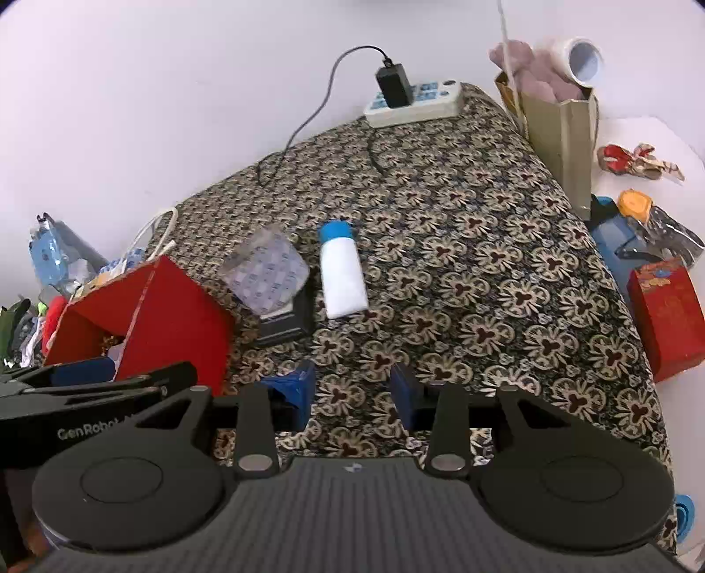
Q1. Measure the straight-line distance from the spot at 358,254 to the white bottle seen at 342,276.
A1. 1.7 inches.

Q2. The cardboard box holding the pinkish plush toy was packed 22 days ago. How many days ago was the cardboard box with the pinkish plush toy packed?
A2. 22 days ago

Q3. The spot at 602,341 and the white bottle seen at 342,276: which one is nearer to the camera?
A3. The spot at 602,341.

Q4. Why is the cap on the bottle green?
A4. The cap on the bottle is not green; it is blue.

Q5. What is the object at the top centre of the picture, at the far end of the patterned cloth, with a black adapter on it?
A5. It is a white power strip.

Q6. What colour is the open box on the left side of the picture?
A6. Red

